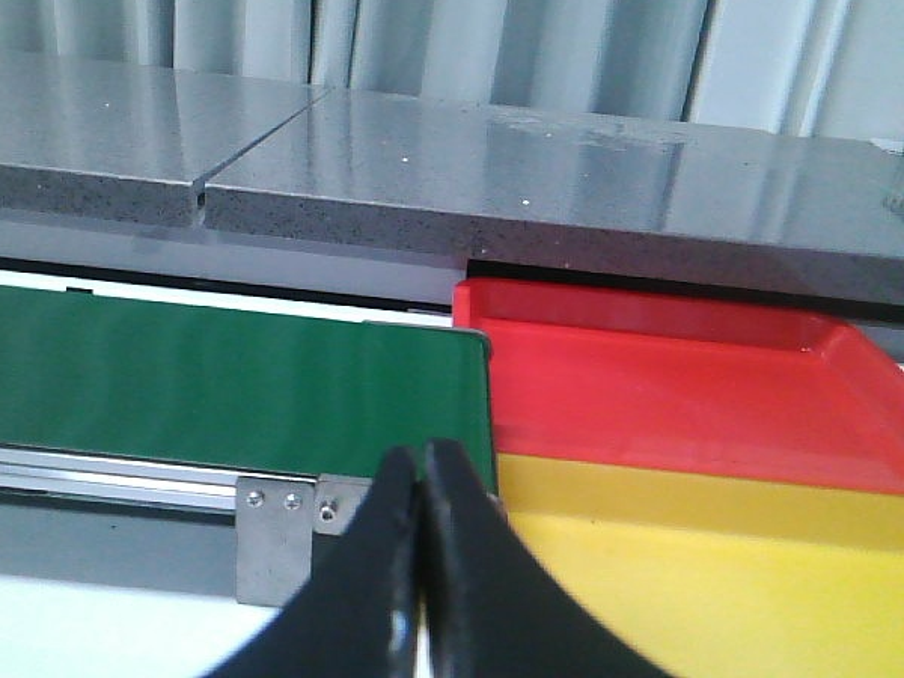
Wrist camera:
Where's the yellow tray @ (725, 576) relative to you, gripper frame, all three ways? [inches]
Roughly 5.8 inches to the right, 7.4 inches down and 8.0 inches forward.
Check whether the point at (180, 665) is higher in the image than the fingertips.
No.
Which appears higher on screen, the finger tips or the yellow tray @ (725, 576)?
In the photo, the finger tips appear higher than the yellow tray @ (725, 576).
